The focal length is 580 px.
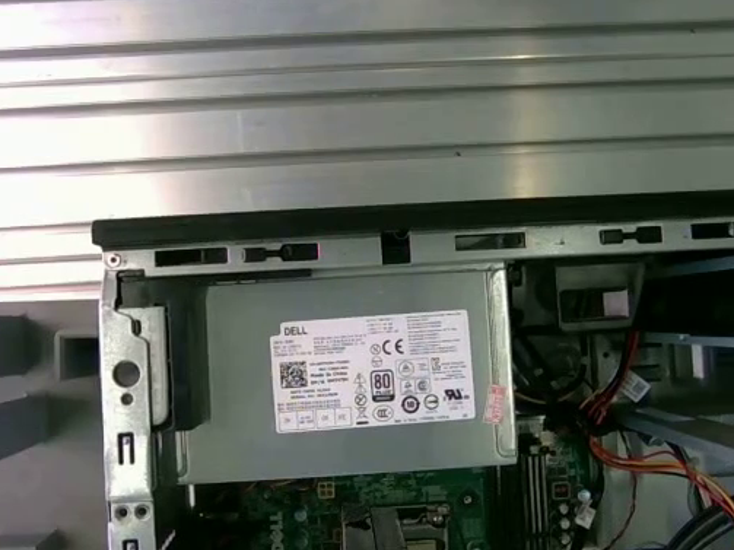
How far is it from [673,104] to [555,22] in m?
0.10

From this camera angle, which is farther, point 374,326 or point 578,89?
point 578,89

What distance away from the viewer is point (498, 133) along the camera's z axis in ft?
1.31

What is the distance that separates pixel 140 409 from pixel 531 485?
25.6 cm

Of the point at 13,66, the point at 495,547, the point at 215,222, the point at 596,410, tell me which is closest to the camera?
the point at 215,222

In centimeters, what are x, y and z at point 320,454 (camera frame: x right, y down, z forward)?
(-1.8, 6.9, 21.7)

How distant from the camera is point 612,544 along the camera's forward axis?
341 mm

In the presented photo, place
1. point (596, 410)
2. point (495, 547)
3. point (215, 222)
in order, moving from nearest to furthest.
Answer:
point (215, 222) < point (596, 410) < point (495, 547)

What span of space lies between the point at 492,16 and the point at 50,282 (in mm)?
346

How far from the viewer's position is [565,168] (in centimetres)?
39.9

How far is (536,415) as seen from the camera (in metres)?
0.36

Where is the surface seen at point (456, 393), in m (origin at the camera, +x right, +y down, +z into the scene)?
(0.034, 0.046, 0.223)

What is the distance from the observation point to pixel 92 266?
37.1 cm

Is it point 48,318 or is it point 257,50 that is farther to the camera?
point 257,50

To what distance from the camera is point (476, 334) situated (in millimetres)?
225

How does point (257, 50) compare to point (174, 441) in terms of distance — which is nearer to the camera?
point (174, 441)

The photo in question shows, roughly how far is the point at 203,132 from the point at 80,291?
0.13m

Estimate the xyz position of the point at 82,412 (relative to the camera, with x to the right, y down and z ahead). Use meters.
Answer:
(-0.183, 0.088, 0.357)

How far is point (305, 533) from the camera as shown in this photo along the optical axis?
1.137ft

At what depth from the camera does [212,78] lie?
38.7cm

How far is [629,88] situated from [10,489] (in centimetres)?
48.8

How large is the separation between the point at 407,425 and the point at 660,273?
182 mm

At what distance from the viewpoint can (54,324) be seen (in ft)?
1.18
